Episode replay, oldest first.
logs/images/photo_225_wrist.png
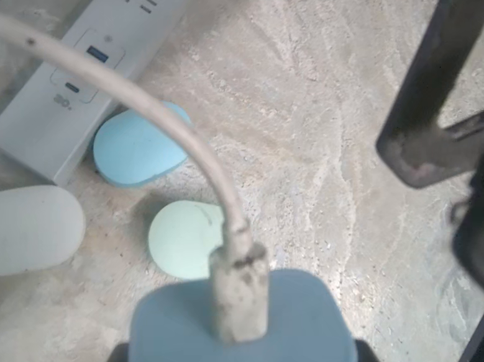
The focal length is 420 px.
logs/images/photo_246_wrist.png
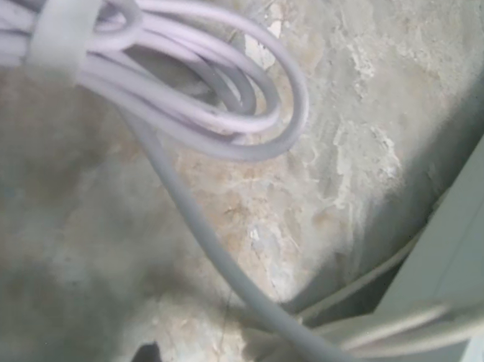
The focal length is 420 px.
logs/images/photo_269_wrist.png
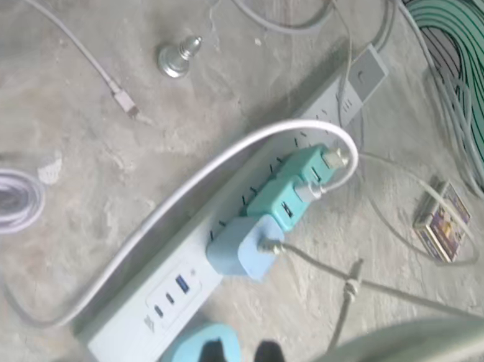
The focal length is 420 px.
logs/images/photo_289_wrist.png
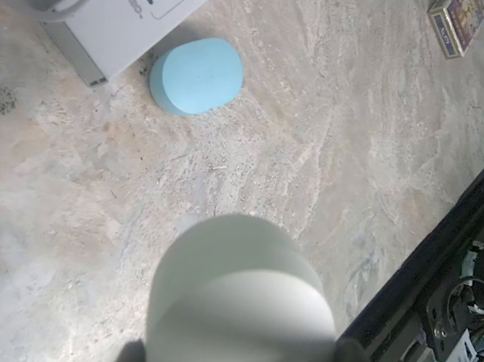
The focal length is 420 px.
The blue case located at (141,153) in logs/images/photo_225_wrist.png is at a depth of 9.4 in.
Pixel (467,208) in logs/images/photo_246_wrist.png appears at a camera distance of 7.1 in.
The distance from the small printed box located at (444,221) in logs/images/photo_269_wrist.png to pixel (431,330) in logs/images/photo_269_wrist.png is 19.0 in.
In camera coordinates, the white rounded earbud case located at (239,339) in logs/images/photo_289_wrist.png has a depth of 3.4 in.
